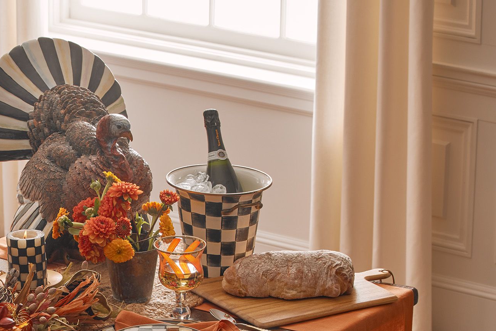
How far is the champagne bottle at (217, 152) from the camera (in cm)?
441.6
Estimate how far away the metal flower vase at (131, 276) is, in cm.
426.6
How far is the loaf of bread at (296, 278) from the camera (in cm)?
423.2
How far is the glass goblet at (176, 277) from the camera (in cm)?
407.9
